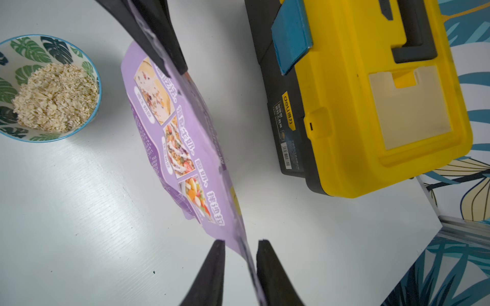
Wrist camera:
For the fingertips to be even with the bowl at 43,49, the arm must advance 18.3 cm.
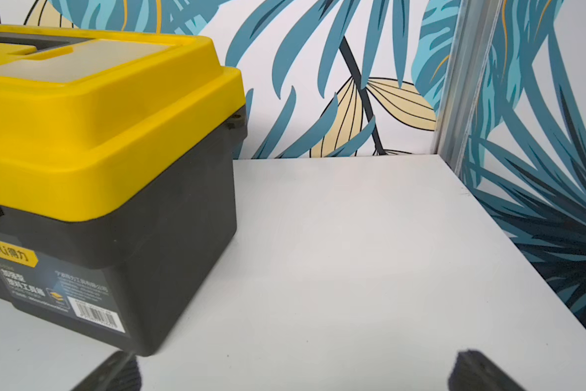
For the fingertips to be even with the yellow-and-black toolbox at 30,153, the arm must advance 7.9 cm.
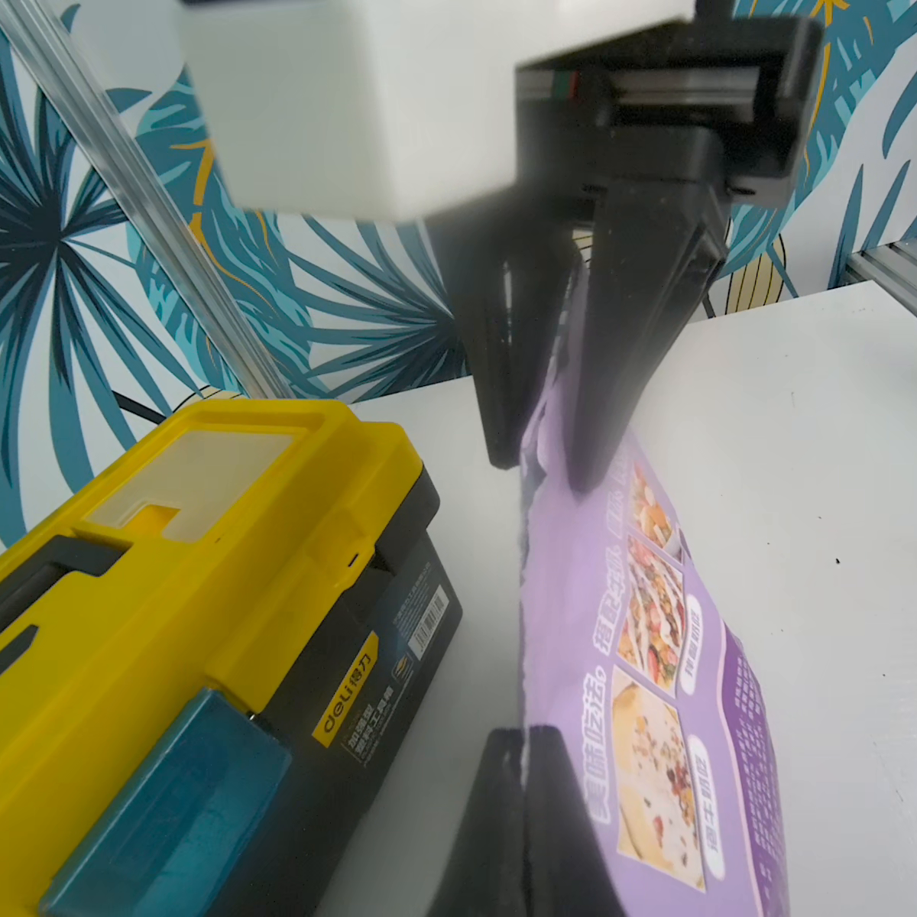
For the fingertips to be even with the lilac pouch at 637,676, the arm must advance 3.4 cm.
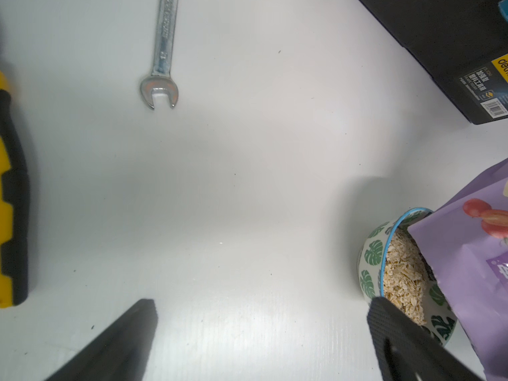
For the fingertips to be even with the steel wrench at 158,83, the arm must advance 12.1 cm.
